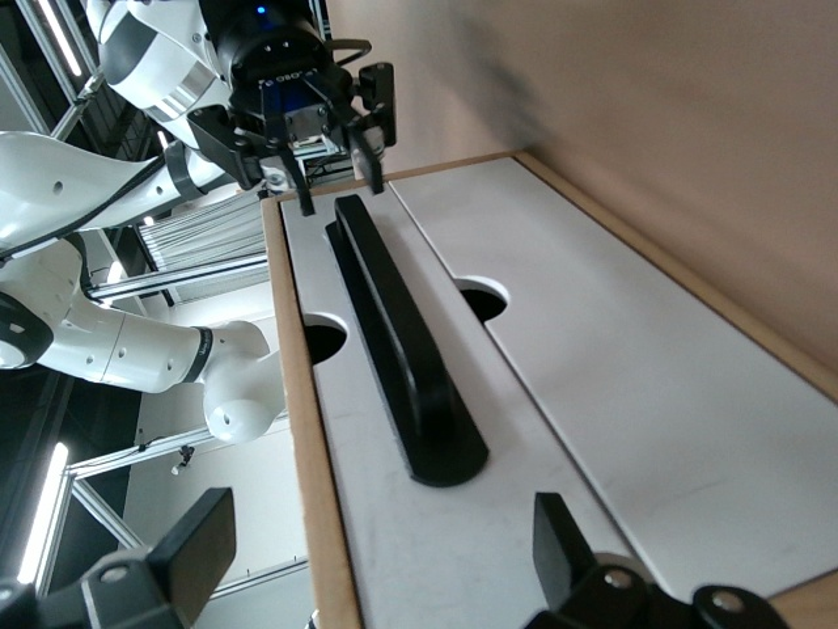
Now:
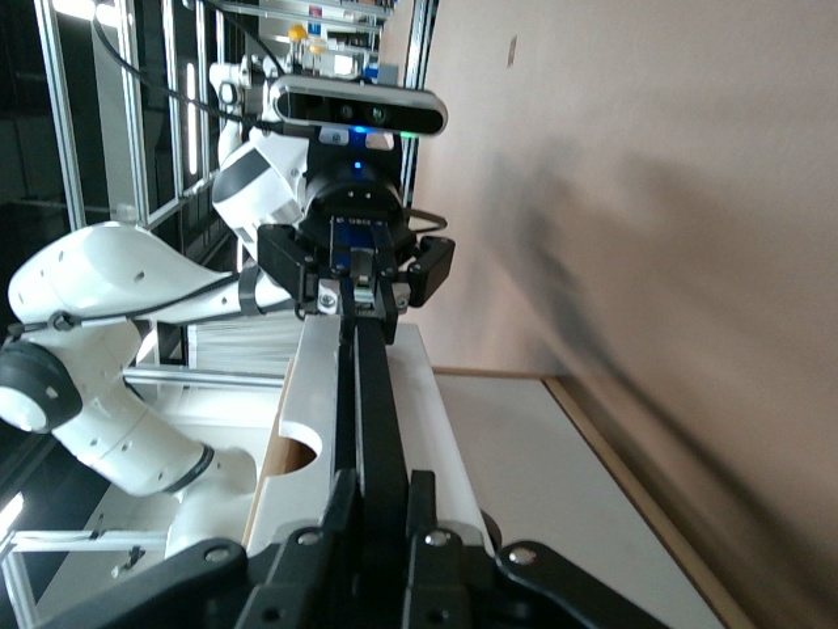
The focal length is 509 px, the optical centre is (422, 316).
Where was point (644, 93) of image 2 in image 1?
out of view
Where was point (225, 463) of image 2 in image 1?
[228, 336]
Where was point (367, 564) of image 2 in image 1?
moved
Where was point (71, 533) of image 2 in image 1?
[121, 452]
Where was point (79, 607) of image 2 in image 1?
moved
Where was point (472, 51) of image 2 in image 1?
out of view
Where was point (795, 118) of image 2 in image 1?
out of view
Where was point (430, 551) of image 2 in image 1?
on the gripper
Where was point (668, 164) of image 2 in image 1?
out of view
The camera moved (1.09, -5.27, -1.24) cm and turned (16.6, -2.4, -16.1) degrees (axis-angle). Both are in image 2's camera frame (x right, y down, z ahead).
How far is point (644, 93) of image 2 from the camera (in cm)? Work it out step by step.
In image 1: out of view, so can't triangulate
Depth by eye ≈ 31.1 cm
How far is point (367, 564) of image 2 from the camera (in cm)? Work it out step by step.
In image 1: it moved, so can't triangulate
Depth by eye ≈ 13.2 cm
